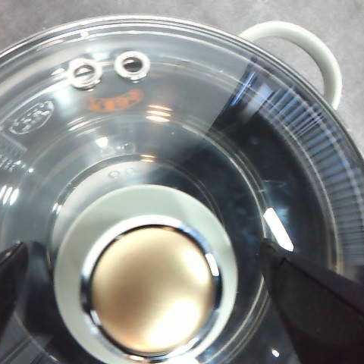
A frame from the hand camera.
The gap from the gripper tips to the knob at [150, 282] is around 2.6 cm.
